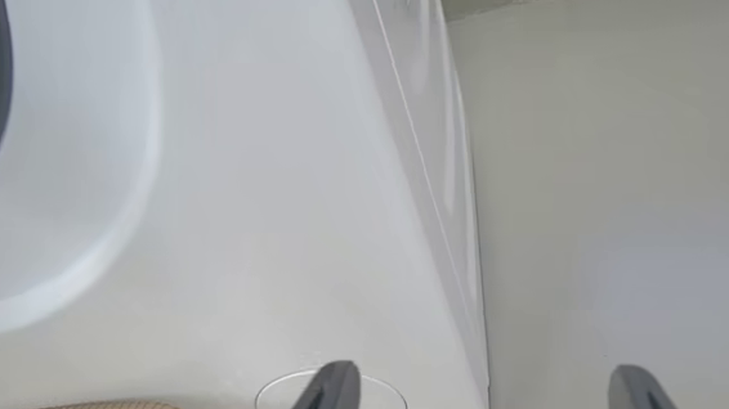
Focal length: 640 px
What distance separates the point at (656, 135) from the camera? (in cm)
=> 59.7
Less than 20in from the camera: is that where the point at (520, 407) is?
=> Yes
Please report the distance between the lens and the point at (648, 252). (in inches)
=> 19.7
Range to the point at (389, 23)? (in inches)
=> 11.7
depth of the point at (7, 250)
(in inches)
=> 14.1
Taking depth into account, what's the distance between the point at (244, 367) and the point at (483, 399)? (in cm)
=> 15.6
